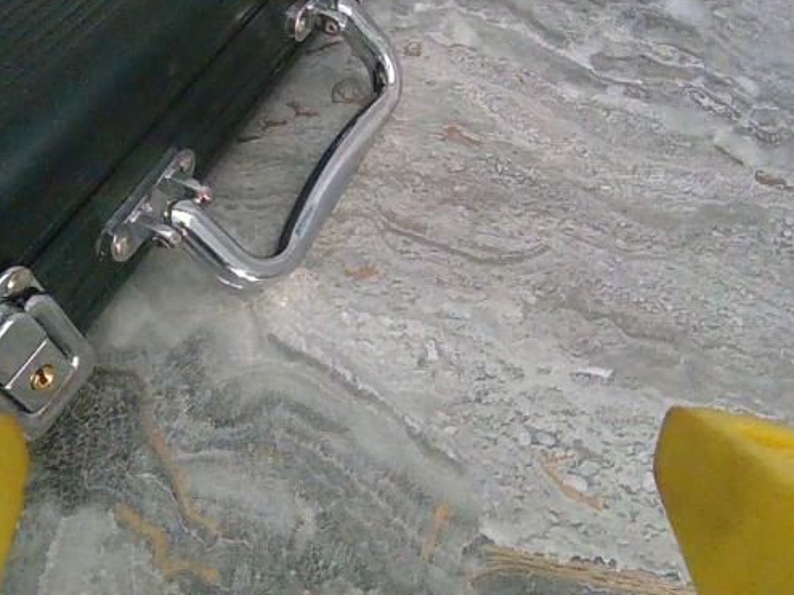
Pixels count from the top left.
the case at (x=0, y=36) less than 29 cm from the end effector fingertips
Yes or no?

Yes.

